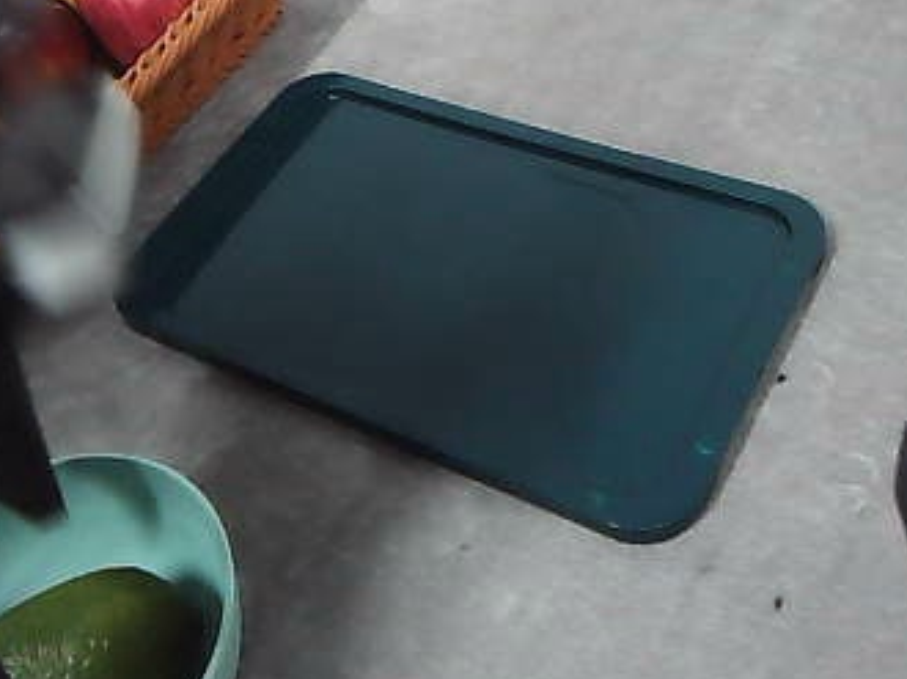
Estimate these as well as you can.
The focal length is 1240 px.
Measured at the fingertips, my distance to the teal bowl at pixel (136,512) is 317 mm.
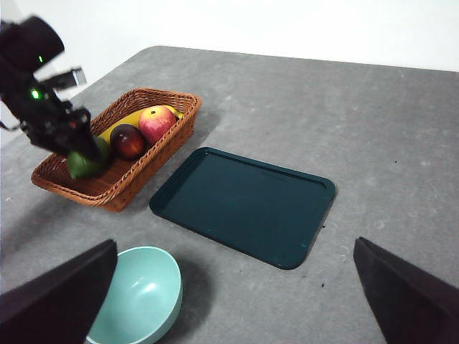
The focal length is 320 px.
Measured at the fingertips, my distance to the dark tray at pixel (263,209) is 359 mm.
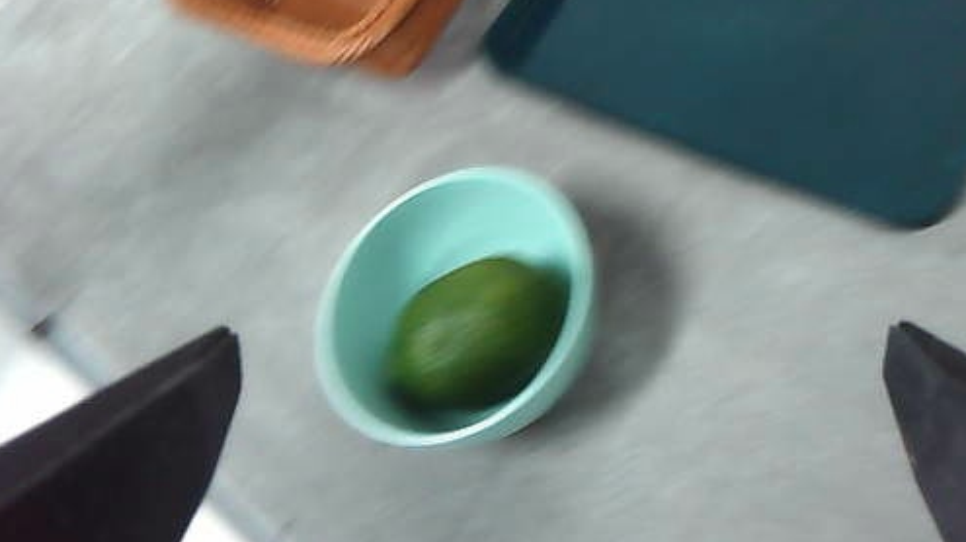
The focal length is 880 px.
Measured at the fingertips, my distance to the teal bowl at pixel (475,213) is 283 mm.
